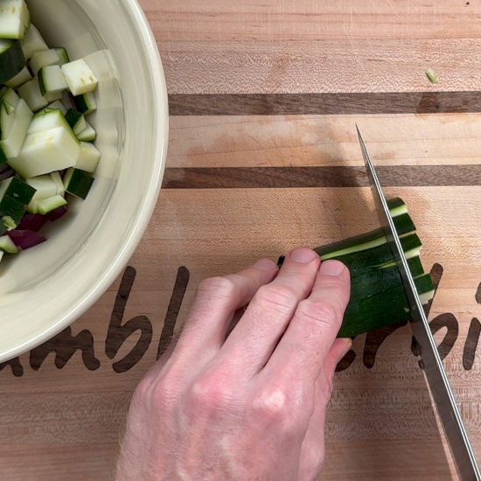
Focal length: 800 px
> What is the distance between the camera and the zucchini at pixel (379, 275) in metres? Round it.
0.43
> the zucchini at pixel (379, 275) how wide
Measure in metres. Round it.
0.07
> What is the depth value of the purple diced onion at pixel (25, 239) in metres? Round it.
0.36
